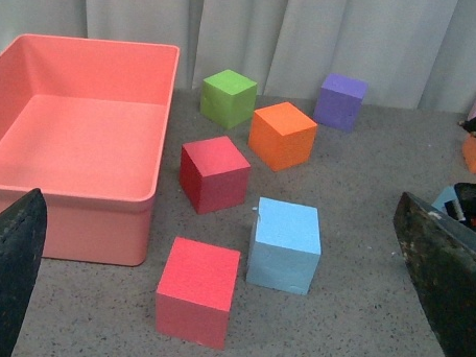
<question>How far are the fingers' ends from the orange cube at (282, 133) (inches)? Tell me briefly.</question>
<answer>The orange cube at (282, 133) is located 18 inches from the end effector's fingertips.</answer>
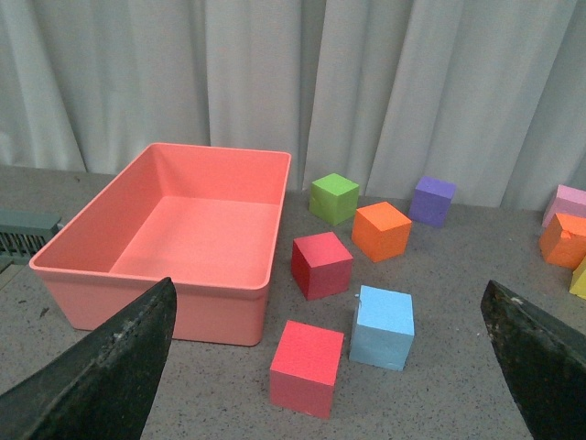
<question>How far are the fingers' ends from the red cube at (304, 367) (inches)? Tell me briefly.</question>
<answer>The red cube at (304, 367) is located 10 inches from the end effector's fingertips.</answer>
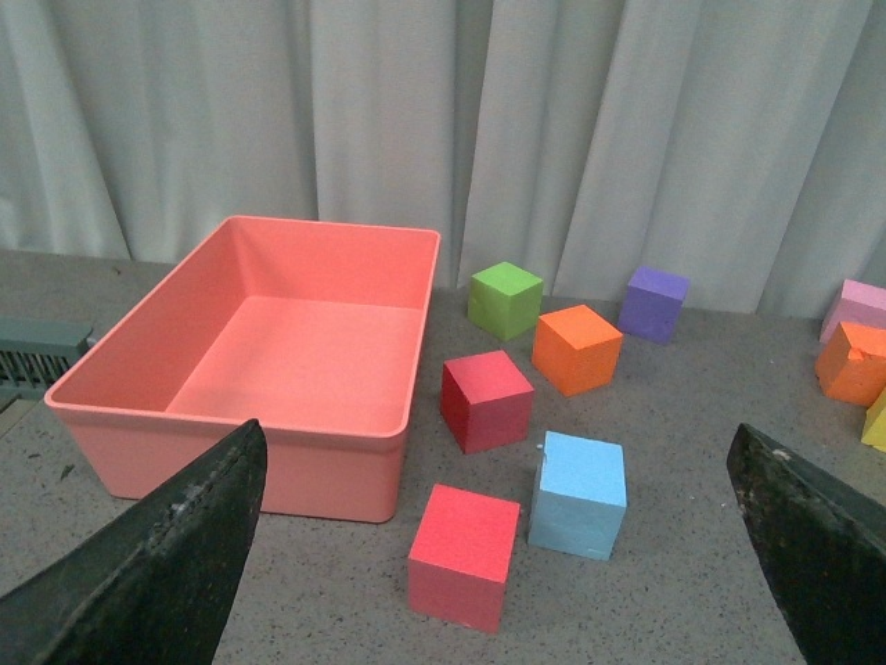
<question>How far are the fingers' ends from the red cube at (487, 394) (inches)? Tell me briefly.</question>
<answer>The red cube at (487, 394) is located 14 inches from the end effector's fingertips.</answer>
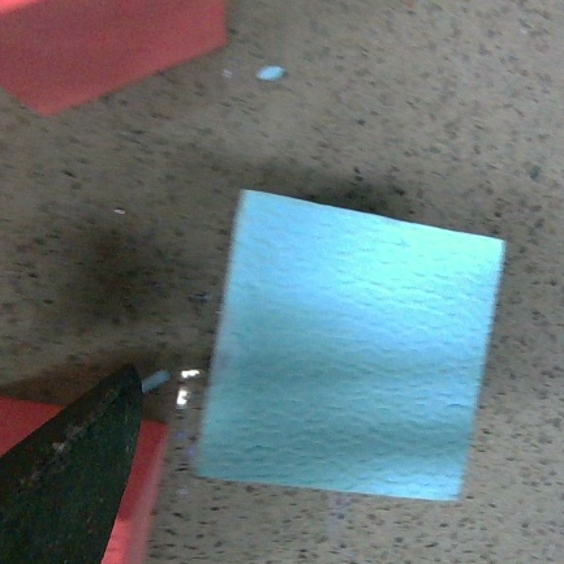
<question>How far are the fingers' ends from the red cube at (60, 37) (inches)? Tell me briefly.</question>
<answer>The red cube at (60, 37) is located 4 inches from the end effector's fingertips.</answer>
